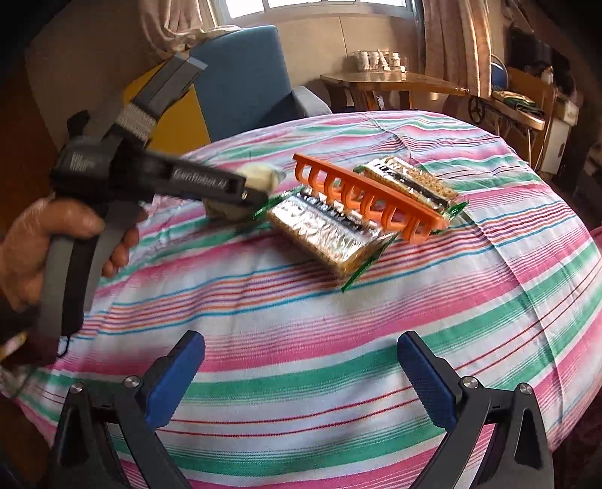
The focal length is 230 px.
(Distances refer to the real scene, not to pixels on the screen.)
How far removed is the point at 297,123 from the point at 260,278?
340mm

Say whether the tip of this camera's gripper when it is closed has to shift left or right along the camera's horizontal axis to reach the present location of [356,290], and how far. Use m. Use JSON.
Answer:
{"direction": "right", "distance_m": 0.034}

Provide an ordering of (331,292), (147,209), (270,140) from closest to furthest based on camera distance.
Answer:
(331,292) → (147,209) → (270,140)

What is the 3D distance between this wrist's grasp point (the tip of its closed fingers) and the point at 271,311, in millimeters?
25

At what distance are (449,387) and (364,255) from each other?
0.307ft

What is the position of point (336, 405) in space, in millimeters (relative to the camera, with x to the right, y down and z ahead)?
(18, 70, 98)

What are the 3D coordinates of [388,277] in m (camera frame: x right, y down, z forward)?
(0.057, 0.008, 0.143)

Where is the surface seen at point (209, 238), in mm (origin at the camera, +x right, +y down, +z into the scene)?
(-86, -24, 206)

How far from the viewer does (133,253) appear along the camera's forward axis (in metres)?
0.22

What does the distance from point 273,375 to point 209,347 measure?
0.05 metres

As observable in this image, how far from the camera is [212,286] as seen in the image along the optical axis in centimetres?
16.6

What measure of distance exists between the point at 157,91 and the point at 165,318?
0.525 feet

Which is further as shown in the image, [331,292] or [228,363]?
[331,292]

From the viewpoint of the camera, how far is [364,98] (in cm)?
60.7

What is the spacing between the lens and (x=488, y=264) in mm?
129

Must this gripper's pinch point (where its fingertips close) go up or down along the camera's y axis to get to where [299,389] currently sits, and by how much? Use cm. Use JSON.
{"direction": "down", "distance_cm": 2.9}

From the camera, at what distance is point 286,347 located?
12.5 cm

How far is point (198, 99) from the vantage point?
693mm

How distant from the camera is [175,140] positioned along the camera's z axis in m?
0.79

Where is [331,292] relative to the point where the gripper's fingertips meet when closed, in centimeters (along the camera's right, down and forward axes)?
(1.8, -1.8, 1.5)

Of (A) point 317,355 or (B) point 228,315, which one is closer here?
(A) point 317,355

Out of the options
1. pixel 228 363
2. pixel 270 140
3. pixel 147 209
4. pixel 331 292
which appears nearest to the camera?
pixel 228 363

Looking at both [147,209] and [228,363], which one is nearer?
[228,363]

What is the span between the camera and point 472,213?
163 millimetres

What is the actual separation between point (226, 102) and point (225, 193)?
86.8cm

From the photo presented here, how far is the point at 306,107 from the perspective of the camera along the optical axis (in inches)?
19.41

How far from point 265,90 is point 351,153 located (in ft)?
2.41
